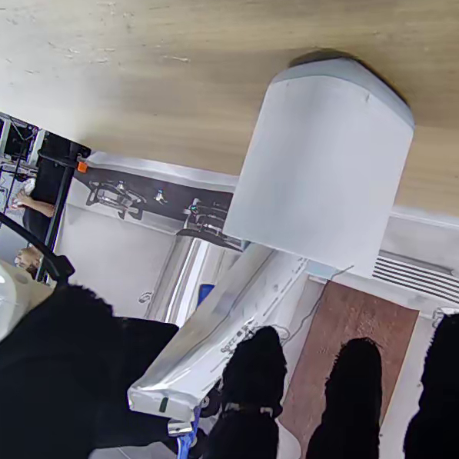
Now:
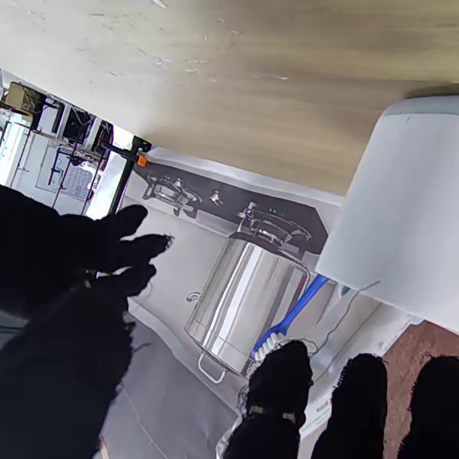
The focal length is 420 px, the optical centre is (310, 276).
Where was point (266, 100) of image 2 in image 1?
[177, 85]
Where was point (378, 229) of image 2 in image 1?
[268, 185]
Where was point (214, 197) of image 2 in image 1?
[158, 197]
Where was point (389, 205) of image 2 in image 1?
[276, 163]
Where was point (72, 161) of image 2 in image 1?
[16, 178]
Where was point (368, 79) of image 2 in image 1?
[254, 52]
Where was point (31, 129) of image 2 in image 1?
out of view
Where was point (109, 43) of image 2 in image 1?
[18, 39]
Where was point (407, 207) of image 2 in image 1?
[290, 162]
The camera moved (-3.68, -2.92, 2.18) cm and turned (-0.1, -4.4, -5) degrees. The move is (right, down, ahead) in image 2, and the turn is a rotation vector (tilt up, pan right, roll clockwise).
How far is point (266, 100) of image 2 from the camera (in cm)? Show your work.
Match in image 1: (177, 85)
Lens distortion: small
Corrected for the turn = (177, 85) rotated by (0.1, 4.4, 5) degrees = (228, 79)
Disparity in x = 228 - 266 = -38 px
Pixels from centre = 228 - 310 = -82 px
Depth = (focal length · move right - pixels from centre · move ahead) / disparity = (420 · (-3.68) - (-82) · 2.18) / (-38) = (-1545.6 - (-178.76)) / (-38) = -1366.84 / (-38) = 36.0 cm
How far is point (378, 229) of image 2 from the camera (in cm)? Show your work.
Match in image 1: (268, 185)
Lens distortion: small
Corrected for the turn = (268, 185) rotated by (0.1, 4.4, 5) degrees = (308, 183)
Disparity in x = 308 - 378 = -70 px
Pixels from centre = 308 - 310 = -2 px
Depth = (focal length · move right - pixels from centre · move ahead) / disparity = (420 · (-3.68) - (-2) · 2.18) / (-70) = (-1545.6 - (-4.36)) / (-70) = -1541.24 / (-70) = 22.0 cm
